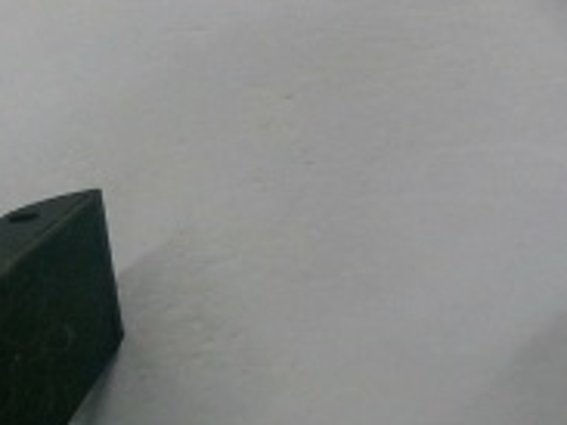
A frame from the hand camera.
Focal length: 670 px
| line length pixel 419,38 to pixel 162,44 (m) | 0.046 |
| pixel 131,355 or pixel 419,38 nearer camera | pixel 131,355 |
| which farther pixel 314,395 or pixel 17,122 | pixel 17,122 |
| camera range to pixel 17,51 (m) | 0.128 |
